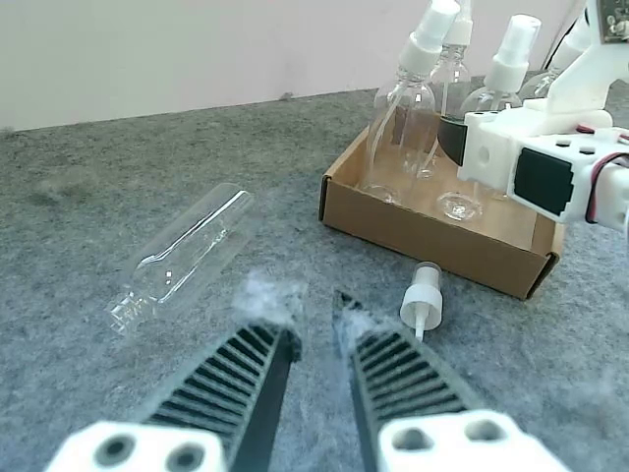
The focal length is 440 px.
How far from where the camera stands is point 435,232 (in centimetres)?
28.4

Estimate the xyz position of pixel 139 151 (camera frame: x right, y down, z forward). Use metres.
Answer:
(-0.150, -0.070, 0.381)

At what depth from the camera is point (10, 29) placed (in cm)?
34.3

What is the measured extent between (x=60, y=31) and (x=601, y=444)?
1.509 ft

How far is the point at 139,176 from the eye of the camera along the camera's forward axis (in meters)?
0.353

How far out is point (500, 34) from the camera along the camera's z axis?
1.845 ft

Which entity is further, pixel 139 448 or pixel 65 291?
pixel 65 291

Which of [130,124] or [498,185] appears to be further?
[130,124]

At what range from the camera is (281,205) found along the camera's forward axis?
1.129 feet

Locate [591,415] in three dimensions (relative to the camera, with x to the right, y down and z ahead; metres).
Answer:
(0.143, 0.093, 0.229)

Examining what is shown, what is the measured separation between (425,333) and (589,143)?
13.1cm

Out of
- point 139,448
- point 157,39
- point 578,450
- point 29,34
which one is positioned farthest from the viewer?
point 157,39

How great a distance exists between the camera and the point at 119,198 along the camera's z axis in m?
0.330

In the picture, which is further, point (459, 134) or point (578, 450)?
point (459, 134)

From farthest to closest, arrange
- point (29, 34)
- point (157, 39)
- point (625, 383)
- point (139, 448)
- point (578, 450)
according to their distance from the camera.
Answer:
1. point (157, 39)
2. point (29, 34)
3. point (625, 383)
4. point (578, 450)
5. point (139, 448)

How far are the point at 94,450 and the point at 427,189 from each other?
0.338 m

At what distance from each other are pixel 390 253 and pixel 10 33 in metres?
0.338

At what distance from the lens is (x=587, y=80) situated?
0.221 m

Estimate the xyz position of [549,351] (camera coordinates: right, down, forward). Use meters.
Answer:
(0.137, 0.068, 0.259)

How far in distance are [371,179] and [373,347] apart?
10.71 inches

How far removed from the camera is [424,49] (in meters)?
0.271

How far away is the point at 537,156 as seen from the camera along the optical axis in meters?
0.212

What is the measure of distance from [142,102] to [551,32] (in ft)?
1.737
